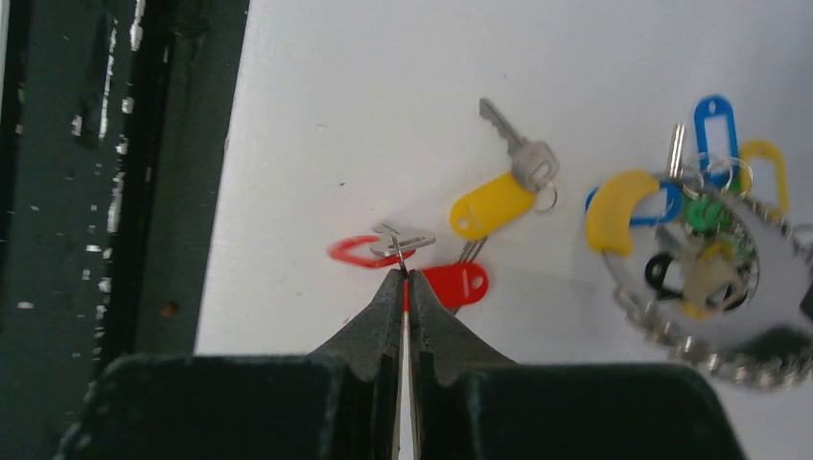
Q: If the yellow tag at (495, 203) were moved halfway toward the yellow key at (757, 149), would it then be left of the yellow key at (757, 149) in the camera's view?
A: Yes.
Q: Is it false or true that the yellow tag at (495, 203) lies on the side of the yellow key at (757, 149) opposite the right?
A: True.
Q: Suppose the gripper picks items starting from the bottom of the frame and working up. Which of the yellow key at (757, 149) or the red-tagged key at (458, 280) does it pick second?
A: The yellow key.
